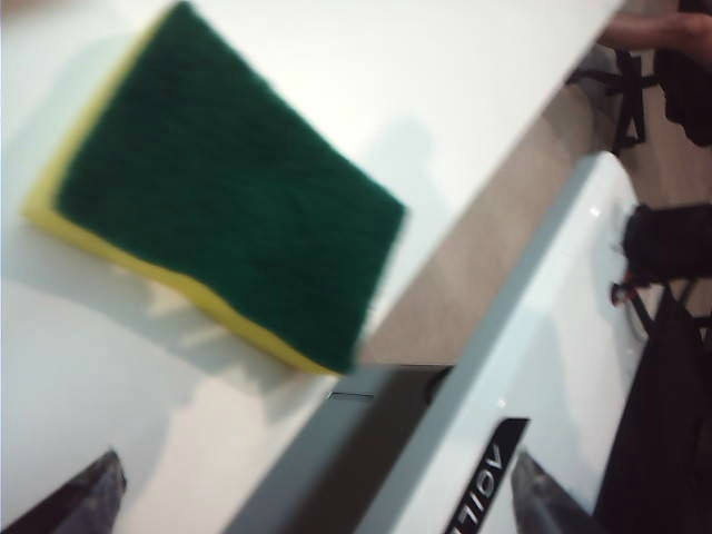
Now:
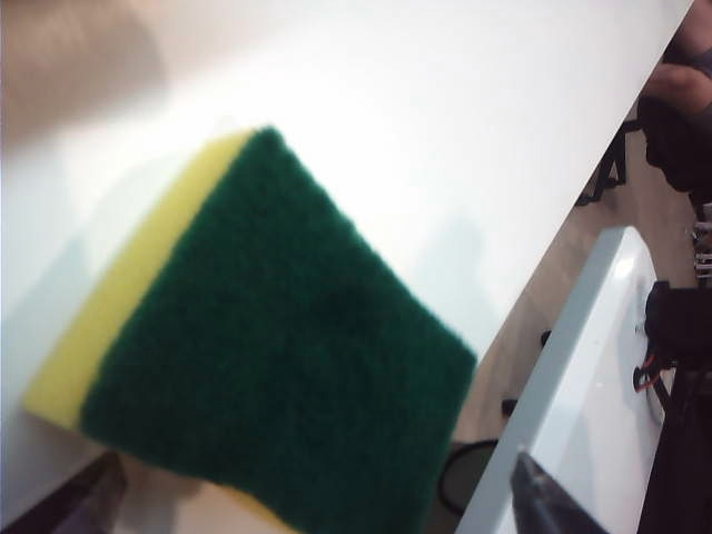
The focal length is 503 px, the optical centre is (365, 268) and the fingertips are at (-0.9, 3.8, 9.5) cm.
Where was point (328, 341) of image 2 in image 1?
[261, 181]
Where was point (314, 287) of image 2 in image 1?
[240, 134]
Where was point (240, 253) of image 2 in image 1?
[170, 97]
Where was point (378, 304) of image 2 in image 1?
[305, 156]
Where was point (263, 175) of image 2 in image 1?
[184, 38]
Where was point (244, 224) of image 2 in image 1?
[171, 74]
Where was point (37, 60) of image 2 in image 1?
out of view
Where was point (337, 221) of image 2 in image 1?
[254, 80]
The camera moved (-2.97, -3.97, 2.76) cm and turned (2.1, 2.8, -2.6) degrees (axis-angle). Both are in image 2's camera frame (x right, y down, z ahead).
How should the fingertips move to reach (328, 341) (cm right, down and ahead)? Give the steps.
Same point in image 1: (261, 181)
Lens distortion: small
With the camera's turn undone = (261, 181) rotated by (-2.1, -2.8, 2.6) degrees = (239, 194)
Disparity in y = 194 - 341 = -147 px
Pixels from centre = 194 - 268 = -74 px
Depth = (focal length * move down - pixels from centre * move ahead) / disparity = (503 * (-3.97) - (-74) * 2.76) / (-147) = (-1996.91 - (-204.24)) / (-147) = -1792.67 / (-147) = 12.2 cm
Right of the camera = (x - centre x) * depth / focal length = (328 - 365) * 12.2 / 503 = -0.9 cm
Down from the camera = (y - centre y) * depth / focal length = (341 - 268) * 12.2 / 503 = 1.8 cm
From the fingertips = (right, down, depth) - fingertips = (-0.9, 1.8, 12.2) - (-0.9, 3.8, 9.5) = (0.0, -2.0, 2.7) cm
Would closing now pinch that exact spot? no
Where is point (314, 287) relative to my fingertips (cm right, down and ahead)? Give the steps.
Same point in image 1: (240, 134)
Lens distortion: small
With the camera's turn undone = (240, 134) rotated by (-2.1, -2.8, 2.6) degrees = (221, 146)
Disparity in y = 146 - 287 = -141 px
Pixels from centre = 146 - 268 = -122 px
Depth = (focal length * move down - pixels from centre * move ahead) / disparity = (503 * (-3.97) - (-122) * 2.76) / (-141) = (-1996.91 - (-336.72)) / (-141) = -1660.19 / (-141) = 11.8 cm
Right of the camera = (x - centre x) * depth / focal length = (314 - 365) * 11.8 / 503 = -1.2 cm
Down from the camera = (y - centre y) * depth / focal length = (287 - 268) * 11.8 / 503 = 0.4 cm
From the fingertips = (right, down, depth) - fingertips = (-1.2, 0.4, 11.8) - (-0.9, 3.8, 9.5) = (-0.3, -3.4, 2.3) cm
Would closing now pinch that exact spot? no
